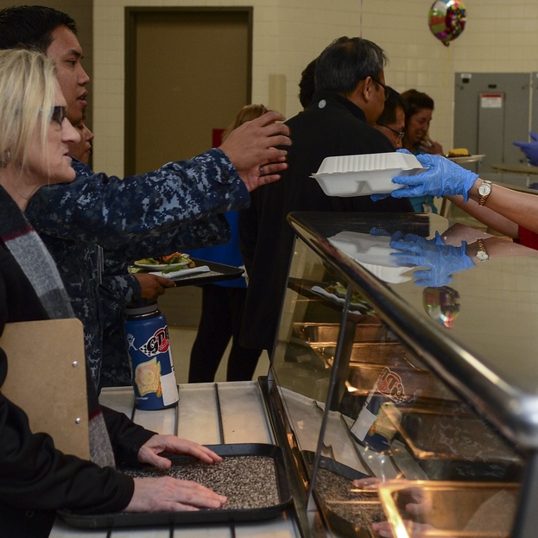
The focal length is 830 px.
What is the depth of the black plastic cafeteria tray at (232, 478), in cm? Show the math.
Endpoints: (59, 514), (290, 504)
Actual size ~ 35.0 cm
Size in the image = sqrt((290 - 59)**2 + (514 - 504)**2) = 231 px
Distance from the camera = focal length * actual size / size in the image = 830 * 35.0 / 231 = 125.8 cm
